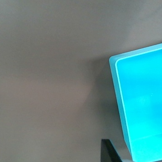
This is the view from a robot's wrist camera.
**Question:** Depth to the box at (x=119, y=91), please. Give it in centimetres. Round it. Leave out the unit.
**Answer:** 48

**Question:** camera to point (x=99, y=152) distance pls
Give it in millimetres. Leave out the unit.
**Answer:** 627

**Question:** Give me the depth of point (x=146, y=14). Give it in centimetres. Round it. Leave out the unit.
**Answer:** 51

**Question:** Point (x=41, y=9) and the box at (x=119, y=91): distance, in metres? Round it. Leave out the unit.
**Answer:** 0.31

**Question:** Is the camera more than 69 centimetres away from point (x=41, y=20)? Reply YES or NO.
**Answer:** NO

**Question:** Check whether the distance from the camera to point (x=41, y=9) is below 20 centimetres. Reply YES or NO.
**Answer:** NO

